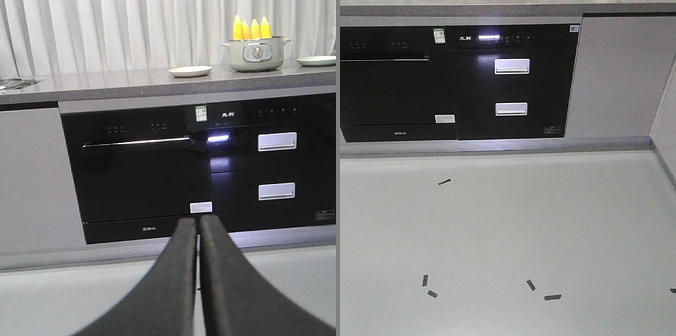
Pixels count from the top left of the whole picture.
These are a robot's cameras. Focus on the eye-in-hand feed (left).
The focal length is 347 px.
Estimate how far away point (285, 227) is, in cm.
165.1
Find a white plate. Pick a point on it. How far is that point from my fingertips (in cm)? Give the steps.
Where the fingertips would meet: at (196, 240), depth ≈ 12.0 cm
White plate: at (189, 70), depth ≈ 160.8 cm
Ahead = object depth − fingertip depth = 160.8 − 12.0 = 148.8 cm
Right of the fingertips ≈ -2.9 cm
Down from the fingertips ≈ -41.9 cm
Total distance = √(ahead² + right² + down²) = √(148.8² + (-2.9)² + (-41.9)²) = 154.6 cm
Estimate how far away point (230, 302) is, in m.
0.072
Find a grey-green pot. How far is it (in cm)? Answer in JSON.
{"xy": [257, 57], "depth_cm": 143.9}
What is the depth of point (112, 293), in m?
1.444
